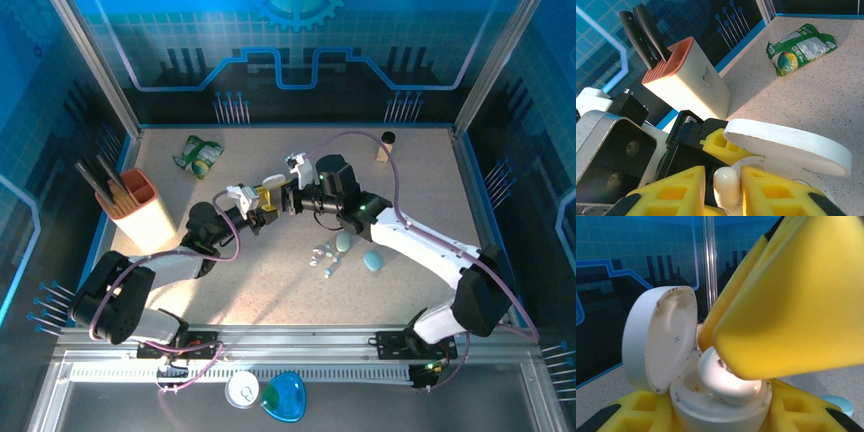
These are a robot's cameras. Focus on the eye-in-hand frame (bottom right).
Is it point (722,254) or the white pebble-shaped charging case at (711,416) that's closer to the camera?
white pebble-shaped charging case at (711,416)
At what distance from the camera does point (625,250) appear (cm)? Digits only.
51.0
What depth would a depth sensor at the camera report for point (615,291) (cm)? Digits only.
50.5
